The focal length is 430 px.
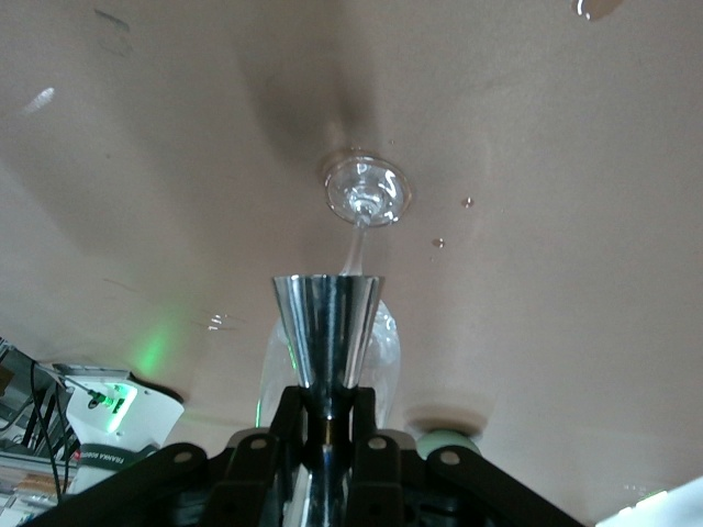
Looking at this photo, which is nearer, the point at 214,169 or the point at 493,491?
the point at 493,491

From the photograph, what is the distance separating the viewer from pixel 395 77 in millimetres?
257

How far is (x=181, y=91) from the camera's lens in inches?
11.30

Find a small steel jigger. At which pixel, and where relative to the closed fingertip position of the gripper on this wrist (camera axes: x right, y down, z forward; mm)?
(327, 331), offset (2, -43, -32)

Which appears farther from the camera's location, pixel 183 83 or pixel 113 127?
pixel 113 127

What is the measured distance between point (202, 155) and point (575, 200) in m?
0.282

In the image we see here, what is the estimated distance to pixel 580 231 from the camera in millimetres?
331

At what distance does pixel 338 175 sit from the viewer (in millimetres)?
322

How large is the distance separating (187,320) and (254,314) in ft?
0.341

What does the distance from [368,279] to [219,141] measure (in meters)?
0.232

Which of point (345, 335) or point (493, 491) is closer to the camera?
point (493, 491)

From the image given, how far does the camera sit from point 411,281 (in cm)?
41.5

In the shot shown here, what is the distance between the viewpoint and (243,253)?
42.1cm

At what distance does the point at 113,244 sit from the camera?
44.3 cm

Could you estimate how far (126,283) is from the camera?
503 millimetres

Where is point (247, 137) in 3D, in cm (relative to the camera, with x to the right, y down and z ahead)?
(-7.8, -9.5, 31.0)

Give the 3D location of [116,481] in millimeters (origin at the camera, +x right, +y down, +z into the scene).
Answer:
(-57, 51, 101)

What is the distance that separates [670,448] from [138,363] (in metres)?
0.853
